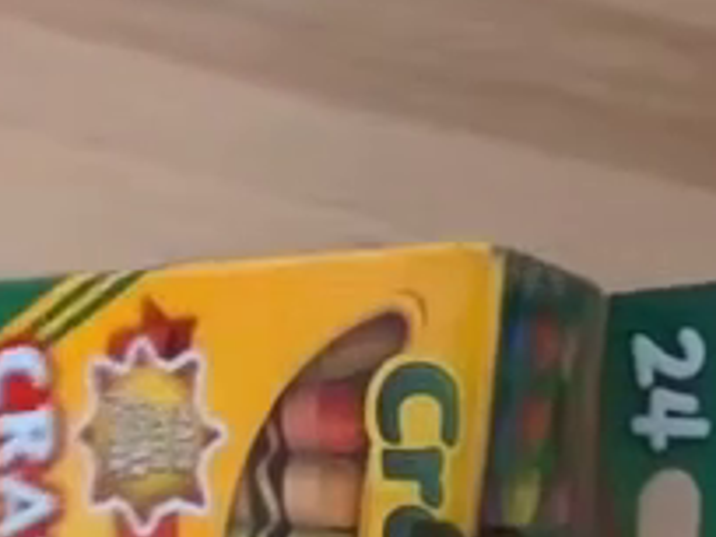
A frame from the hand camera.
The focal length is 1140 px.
Query: Work out how far the surface at (177, 68) is from the surface at (212, 275).
Result: About 93 millimeters
Query: how about the surface at (212, 275), is it farther than 58 millimeters from the camera
Write 1 for yes and 0 for no.
Result: 1
Query: Compute the depth of the surface at (26, 514) in camera coordinates.
Result: About 135 millimeters
